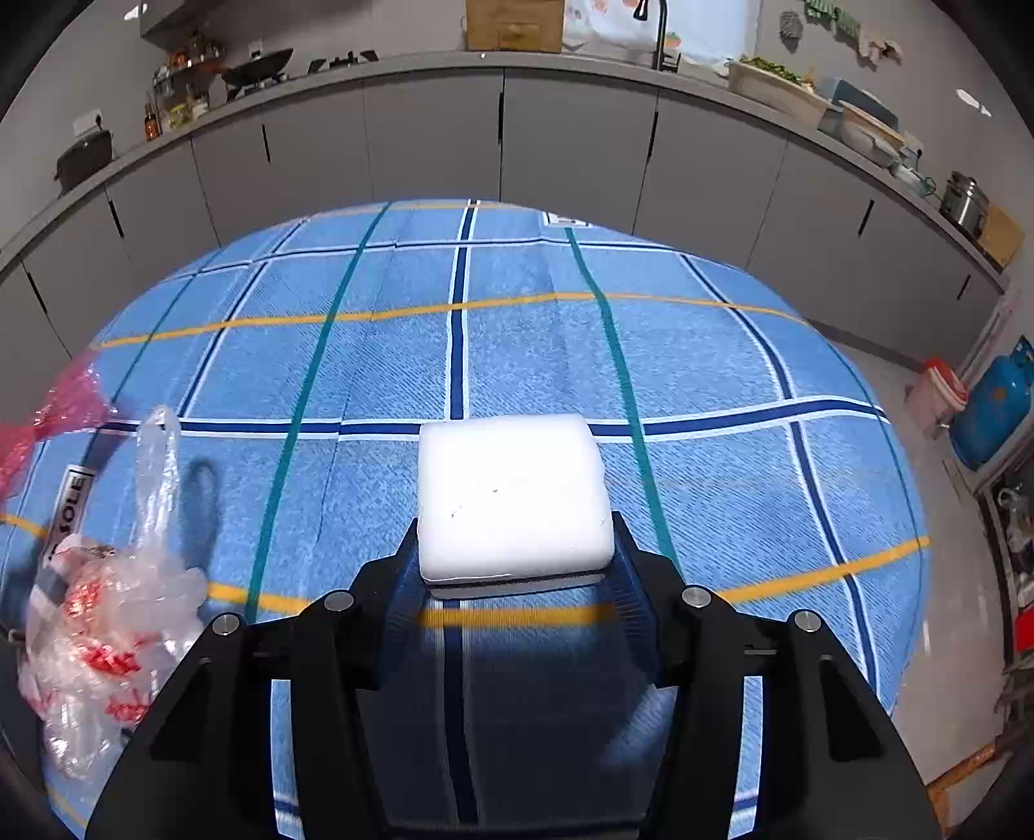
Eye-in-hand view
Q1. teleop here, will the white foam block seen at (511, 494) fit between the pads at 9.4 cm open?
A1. yes

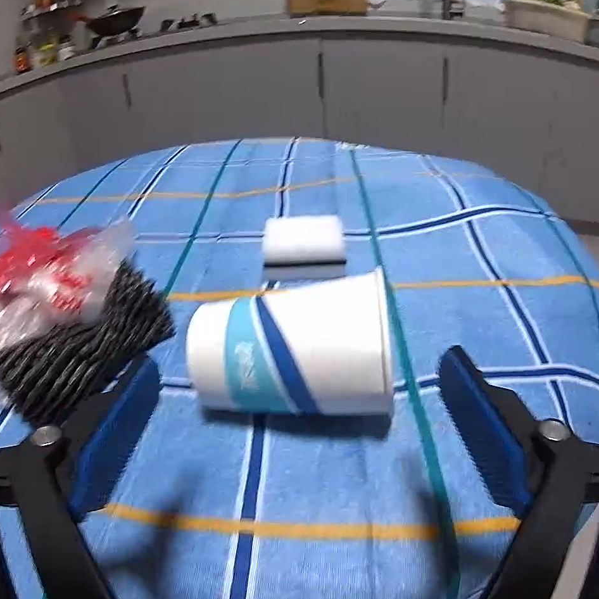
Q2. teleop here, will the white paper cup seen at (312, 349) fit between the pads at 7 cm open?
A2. yes

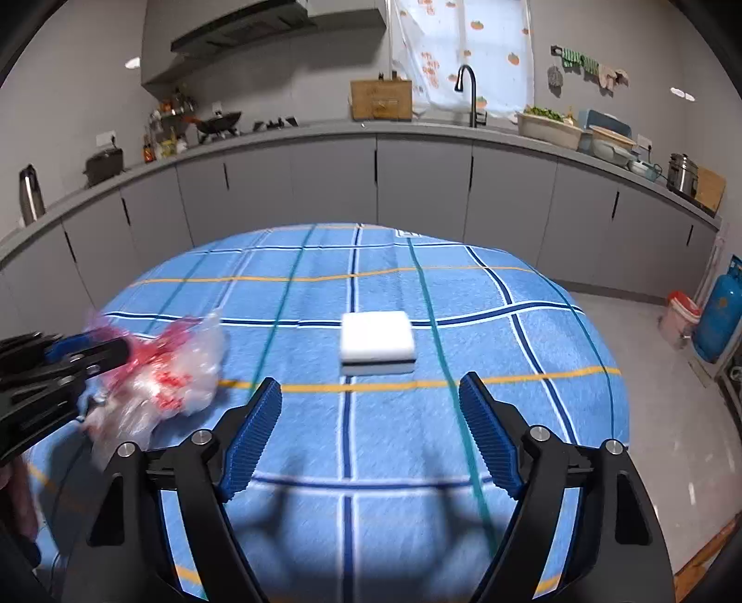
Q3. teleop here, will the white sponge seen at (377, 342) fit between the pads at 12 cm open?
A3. yes

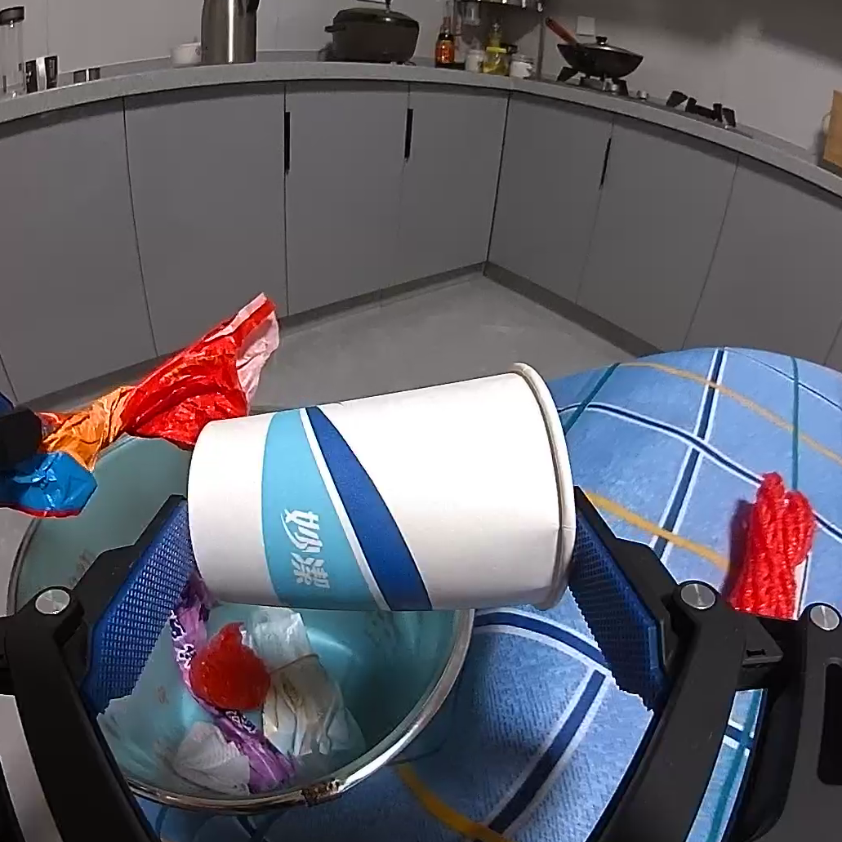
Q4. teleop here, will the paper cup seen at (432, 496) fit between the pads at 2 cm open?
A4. no

